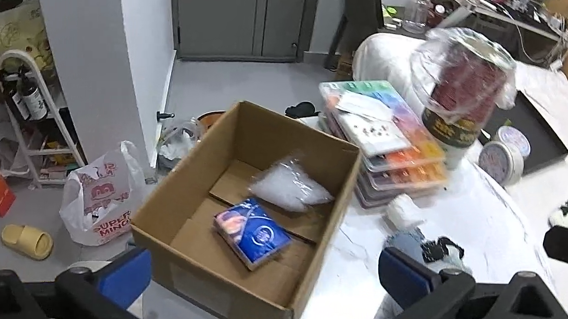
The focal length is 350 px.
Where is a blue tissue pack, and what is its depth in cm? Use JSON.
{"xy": [248, 229], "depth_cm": 35.8}
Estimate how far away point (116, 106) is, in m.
1.036
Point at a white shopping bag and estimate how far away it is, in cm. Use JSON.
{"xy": [103, 191], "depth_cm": 98.4}
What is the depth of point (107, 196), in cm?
98.1
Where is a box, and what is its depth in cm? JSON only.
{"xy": [194, 263], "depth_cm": 25.8}
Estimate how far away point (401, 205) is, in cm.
40.7
